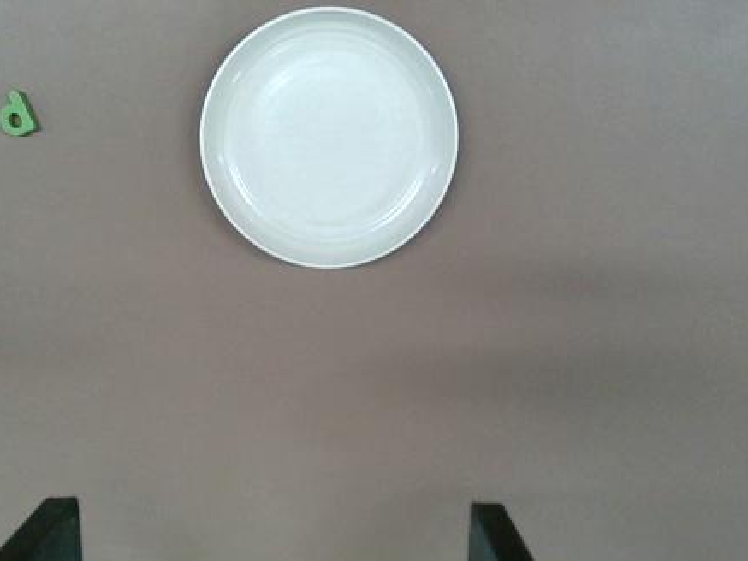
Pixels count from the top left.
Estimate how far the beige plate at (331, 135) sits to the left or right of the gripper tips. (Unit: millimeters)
right by 20 mm
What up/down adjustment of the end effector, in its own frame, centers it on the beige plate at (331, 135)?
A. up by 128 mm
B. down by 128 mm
A
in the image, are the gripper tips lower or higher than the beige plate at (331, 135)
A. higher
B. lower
B
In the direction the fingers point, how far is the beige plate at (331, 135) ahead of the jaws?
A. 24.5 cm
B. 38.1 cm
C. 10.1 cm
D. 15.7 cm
B
